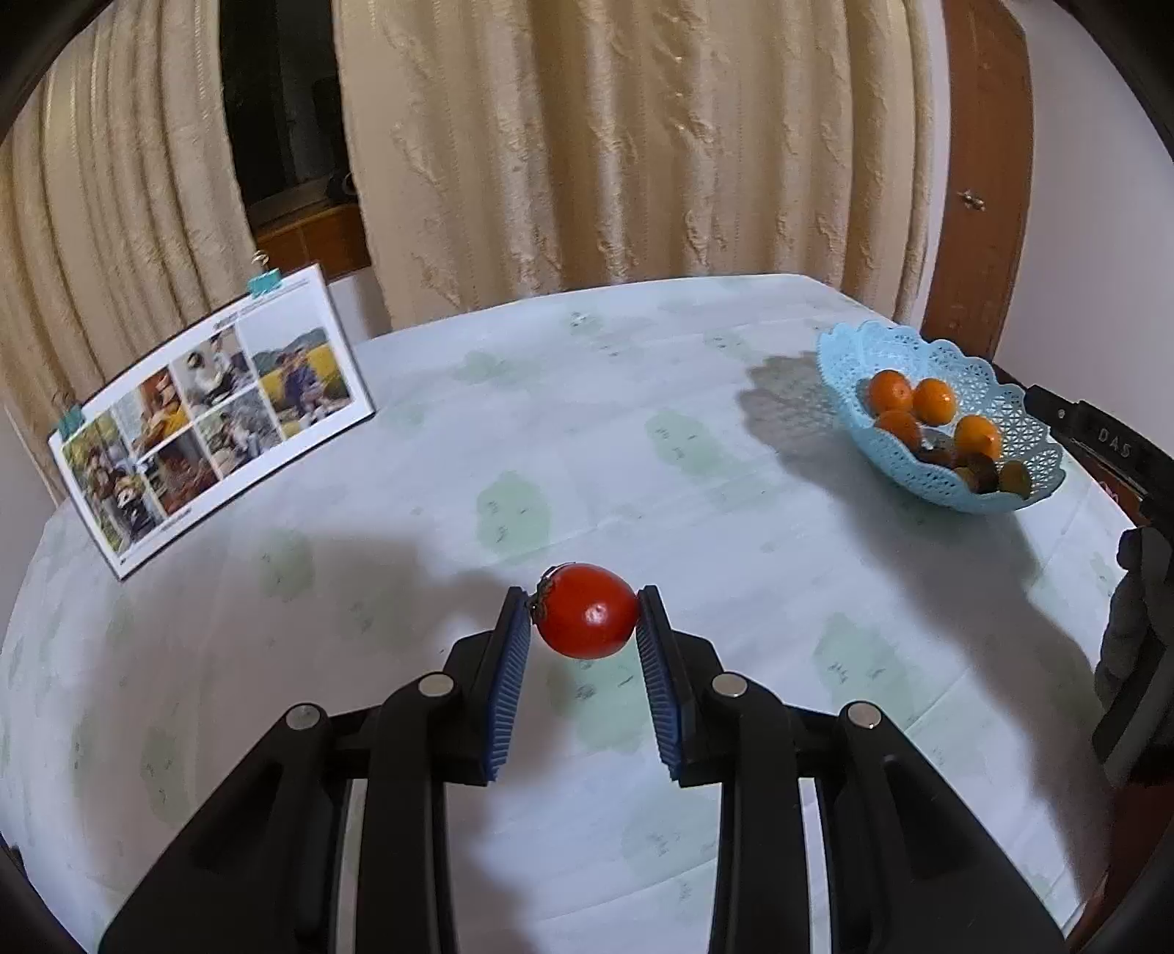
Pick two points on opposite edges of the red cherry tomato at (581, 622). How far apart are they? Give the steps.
True size ~ 2.4 cm
Opposite edges: (572, 657), (597, 567)
Size in pixels = sqrt((597 - 572)**2 + (657 - 567)**2) = 93 px
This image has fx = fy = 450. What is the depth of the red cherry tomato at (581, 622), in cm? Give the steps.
Distance = focal length * true size / size in pixels = 450 * 2.4 / 93 = 11.6 cm
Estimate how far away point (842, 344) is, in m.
0.303
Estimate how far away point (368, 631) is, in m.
0.203
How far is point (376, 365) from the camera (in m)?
0.394
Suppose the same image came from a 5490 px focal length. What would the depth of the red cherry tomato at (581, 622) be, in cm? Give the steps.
Distance = focal length * true size / size in pixels = 5490 * 2.4 / 93 = 141.7 cm
